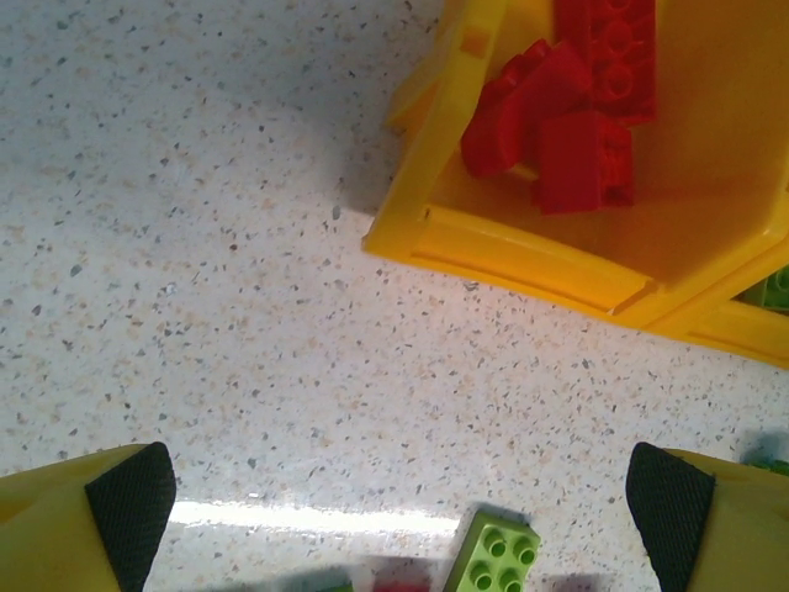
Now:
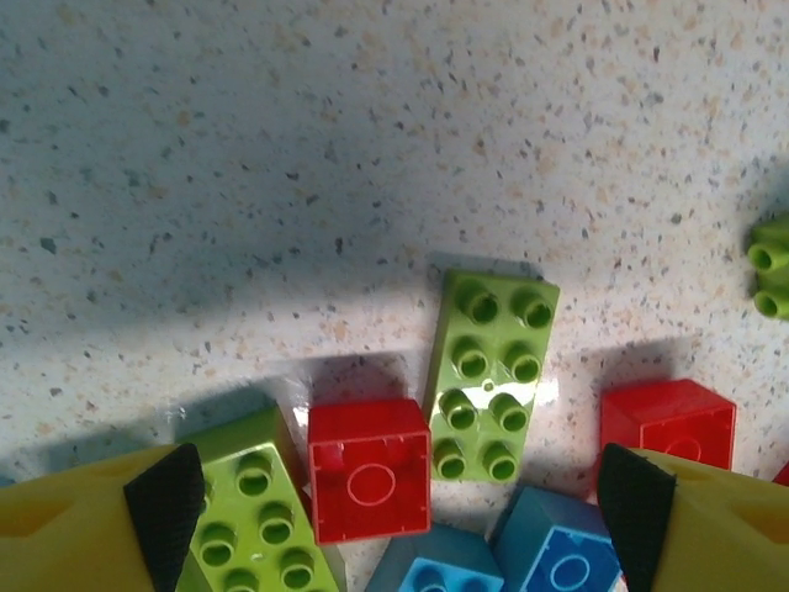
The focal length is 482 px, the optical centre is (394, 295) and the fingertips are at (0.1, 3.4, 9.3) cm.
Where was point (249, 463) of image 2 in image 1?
out of view
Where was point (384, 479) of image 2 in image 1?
out of view
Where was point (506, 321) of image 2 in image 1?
[507, 555]
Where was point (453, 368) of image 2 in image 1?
[470, 581]
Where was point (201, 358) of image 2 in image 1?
[316, 546]
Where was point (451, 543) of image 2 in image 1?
out of view
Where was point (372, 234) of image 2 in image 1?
[439, 485]
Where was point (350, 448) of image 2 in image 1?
out of view
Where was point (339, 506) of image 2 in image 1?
out of view
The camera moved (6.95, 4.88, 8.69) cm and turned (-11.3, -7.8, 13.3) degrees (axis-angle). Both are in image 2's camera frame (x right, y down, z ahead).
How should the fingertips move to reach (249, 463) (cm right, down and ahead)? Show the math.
Match in image 1: out of view, so can't triangulate
Depth by eye ≈ 12.2 cm
Right of the camera = (x − centre x) × depth / focal length = (249 − 394) × 12.2 / 482 = -3.7 cm
Down from the camera = (y − centre y) × depth / focal length = (463 − 295) × 12.2 / 482 = 4.3 cm
Offset = (right, down, depth) − fingertips = (-3.7, 4.3, 12.2) − (0.1, 3.4, 9.3) = (-3.8, 0.9, 2.9) cm
Is that point where the fingertips would close? no
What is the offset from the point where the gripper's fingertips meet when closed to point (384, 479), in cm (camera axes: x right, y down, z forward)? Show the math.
Match in image 1: out of view, so can't triangulate
Depth by eye ≈ 12.7 cm
Right of the camera = (x − centre x) × depth / focal length = (384 − 394) × 12.7 / 482 = -0.3 cm
Down from the camera = (y − centre y) × depth / focal length = (479 − 295) × 12.7 / 482 = 4.8 cm
Offset = (right, down, depth) − fingertips = (-0.3, 4.8, 12.7) − (0.1, 3.4, 9.3) = (-0.4, 1.4, 3.4) cm
Is that point where the fingertips would close? no
